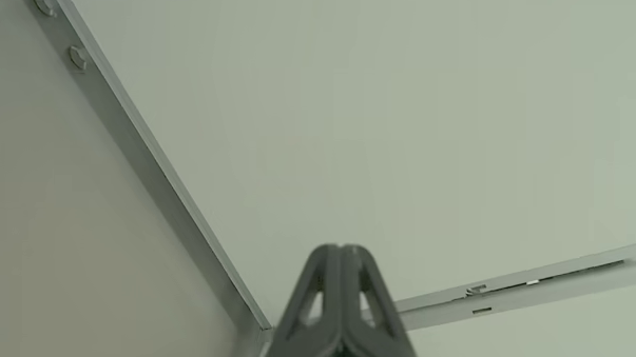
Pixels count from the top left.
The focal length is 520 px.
Q1. Need depth of the surface at (177, 256) from the camera. (Unit: inches)
A1. 35.9 in.

Q2. The surface at (258, 68): less than 10 in from camera? Yes or no?
A2. No.

Q3. Between the surface at (286, 263) and the surface at (484, 111), which is at greater depth?
A3. The surface at (286, 263).

Q4. Find the distance between the surface at (610, 314) and the camera. (Unit: inches)
A4. 35.0 in.

